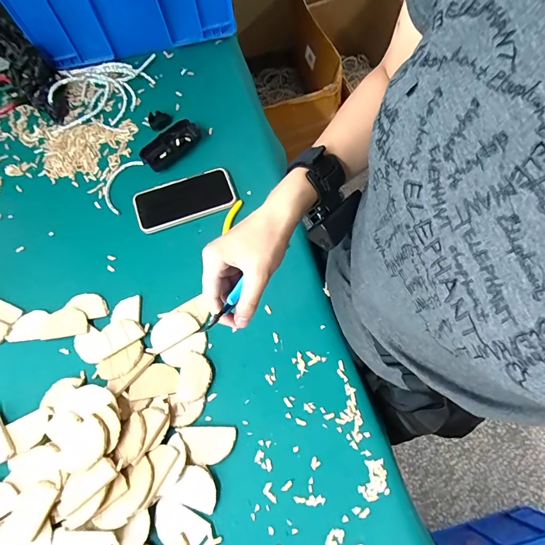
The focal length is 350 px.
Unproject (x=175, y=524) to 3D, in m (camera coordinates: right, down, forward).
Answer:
(-0.116, 0.303, 0.422)

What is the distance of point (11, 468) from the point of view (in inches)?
17.89

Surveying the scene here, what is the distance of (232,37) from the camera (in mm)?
718

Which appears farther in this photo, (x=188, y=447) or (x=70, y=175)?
(x=70, y=175)

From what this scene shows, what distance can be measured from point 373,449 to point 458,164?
39.0 centimetres

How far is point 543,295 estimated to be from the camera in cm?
15.6

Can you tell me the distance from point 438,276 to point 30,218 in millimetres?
649

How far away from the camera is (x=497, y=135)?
0.527 feet

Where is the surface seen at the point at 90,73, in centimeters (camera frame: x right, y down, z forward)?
(-36.4, -39.7, 70.1)

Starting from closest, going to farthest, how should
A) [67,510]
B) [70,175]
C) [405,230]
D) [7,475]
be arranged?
[405,230] < [67,510] < [7,475] < [70,175]

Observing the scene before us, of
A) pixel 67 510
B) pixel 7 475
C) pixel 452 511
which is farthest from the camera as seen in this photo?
pixel 452 511

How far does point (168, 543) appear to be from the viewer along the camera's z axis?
0.42m

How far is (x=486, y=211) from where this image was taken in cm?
17.3

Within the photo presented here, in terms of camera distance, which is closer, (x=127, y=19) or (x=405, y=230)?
(x=405, y=230)

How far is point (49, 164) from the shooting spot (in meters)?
0.63

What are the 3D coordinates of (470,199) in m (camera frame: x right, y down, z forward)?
(0.101, -0.037, 0.179)

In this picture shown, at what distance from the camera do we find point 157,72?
0.69m

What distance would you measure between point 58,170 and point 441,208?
0.66 meters

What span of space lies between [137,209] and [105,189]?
0.09 meters

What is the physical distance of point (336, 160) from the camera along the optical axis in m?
0.33

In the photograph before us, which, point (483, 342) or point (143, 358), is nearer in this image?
point (483, 342)

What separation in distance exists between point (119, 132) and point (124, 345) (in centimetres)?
39.5

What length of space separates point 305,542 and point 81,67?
891 mm
